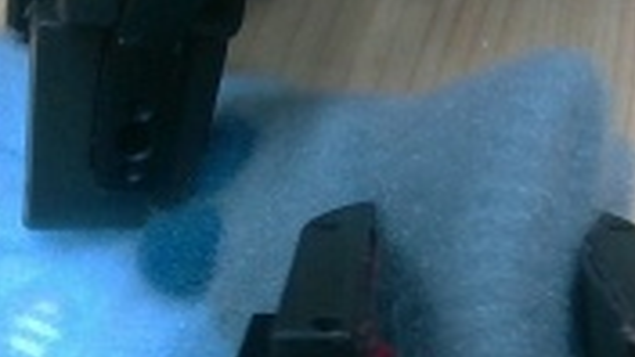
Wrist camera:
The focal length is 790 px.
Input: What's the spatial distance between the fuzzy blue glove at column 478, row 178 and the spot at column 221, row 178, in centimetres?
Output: 3.9 cm.
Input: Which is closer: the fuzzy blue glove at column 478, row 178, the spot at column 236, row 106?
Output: The fuzzy blue glove at column 478, row 178.
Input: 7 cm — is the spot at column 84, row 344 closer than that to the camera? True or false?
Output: False.
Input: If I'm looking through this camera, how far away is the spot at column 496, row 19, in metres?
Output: 0.142 m.
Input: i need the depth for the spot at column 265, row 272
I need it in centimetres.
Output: 10.0 cm.
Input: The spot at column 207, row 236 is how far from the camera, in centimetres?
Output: 10.7 cm.
